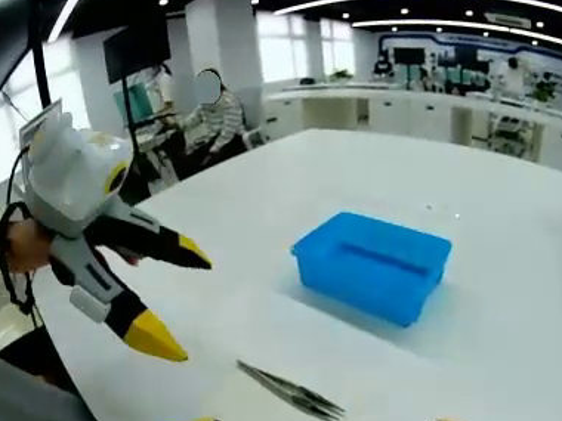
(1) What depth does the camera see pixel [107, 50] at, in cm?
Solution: 173.2 centimeters, roughly.
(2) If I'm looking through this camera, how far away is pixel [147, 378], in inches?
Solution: 11.3 inches, roughly.
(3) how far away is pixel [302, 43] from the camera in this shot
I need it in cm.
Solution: I'd estimate 536.7 centimeters.
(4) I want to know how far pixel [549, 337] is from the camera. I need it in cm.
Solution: Roughly 23.6 centimeters.
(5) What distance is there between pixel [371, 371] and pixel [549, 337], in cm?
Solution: I get 22.1 centimeters.
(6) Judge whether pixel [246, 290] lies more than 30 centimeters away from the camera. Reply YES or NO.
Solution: YES.
